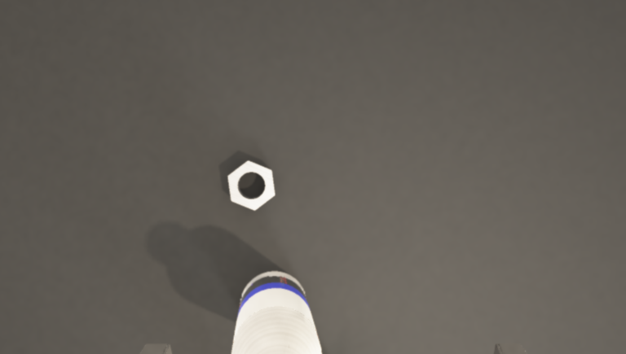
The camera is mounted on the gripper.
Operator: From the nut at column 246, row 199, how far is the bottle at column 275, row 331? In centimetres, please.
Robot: 13.8 centimetres
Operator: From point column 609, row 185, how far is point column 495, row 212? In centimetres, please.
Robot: 12.7 centimetres
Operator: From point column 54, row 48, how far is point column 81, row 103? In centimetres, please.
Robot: 5.2 centimetres
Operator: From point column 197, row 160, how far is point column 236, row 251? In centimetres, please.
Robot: 9.2 centimetres
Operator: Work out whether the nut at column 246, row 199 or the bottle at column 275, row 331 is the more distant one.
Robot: the nut
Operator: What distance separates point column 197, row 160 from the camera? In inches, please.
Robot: 16.4 inches
